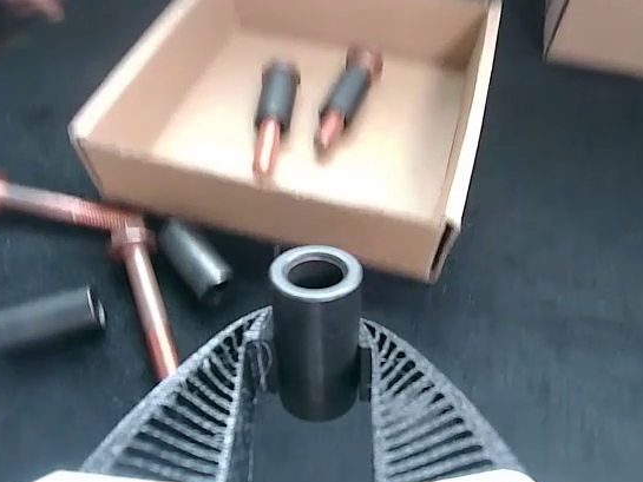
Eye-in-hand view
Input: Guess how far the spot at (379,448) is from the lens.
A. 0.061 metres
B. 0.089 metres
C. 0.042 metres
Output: B
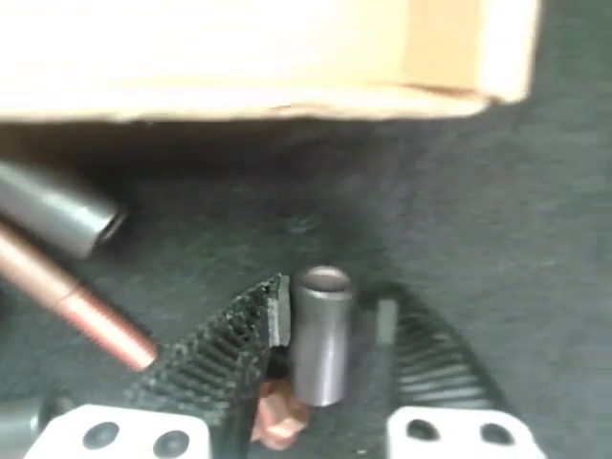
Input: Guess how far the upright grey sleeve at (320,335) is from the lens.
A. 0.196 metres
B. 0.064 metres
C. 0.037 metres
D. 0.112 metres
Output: D
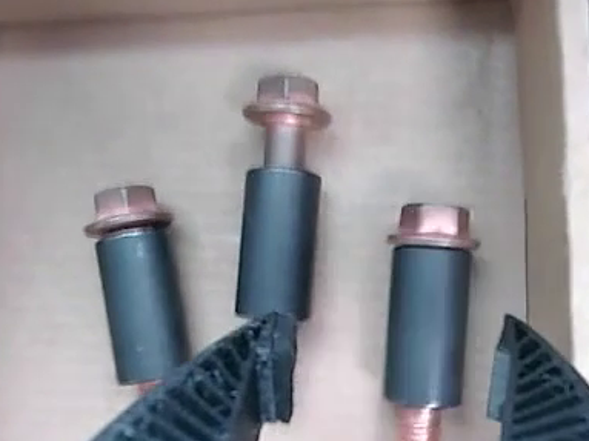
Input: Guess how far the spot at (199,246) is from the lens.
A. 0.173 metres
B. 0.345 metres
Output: A
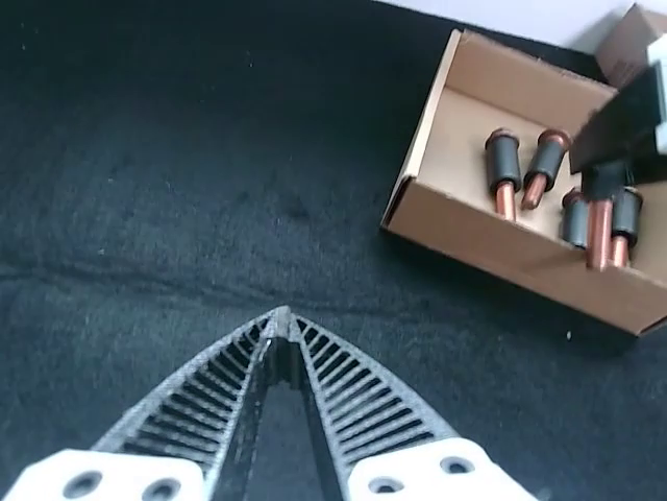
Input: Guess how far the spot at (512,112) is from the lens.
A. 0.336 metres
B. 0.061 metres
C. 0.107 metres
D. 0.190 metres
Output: A
